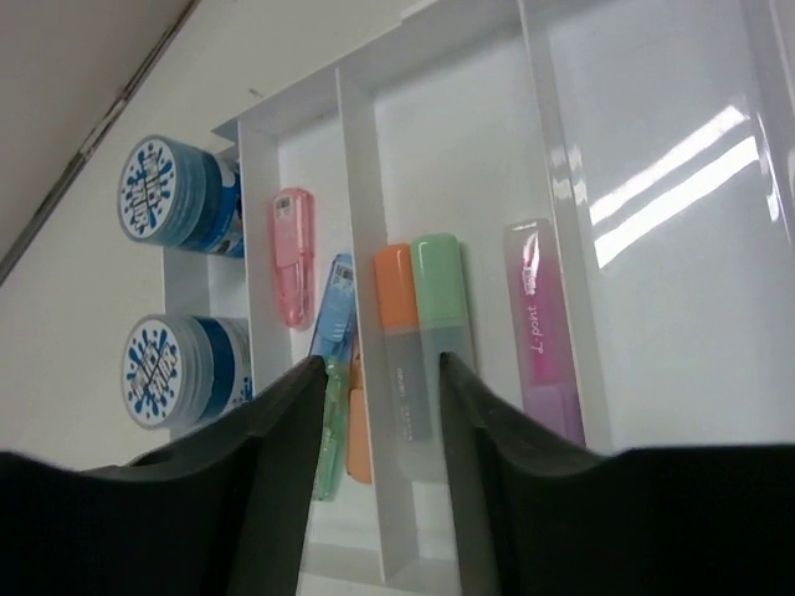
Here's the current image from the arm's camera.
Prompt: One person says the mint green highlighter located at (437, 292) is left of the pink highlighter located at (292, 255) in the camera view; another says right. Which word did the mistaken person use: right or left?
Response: Left

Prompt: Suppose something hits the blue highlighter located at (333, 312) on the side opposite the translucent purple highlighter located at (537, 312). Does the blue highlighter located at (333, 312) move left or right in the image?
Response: Right

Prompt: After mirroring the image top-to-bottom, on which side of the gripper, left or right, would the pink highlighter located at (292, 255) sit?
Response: Left

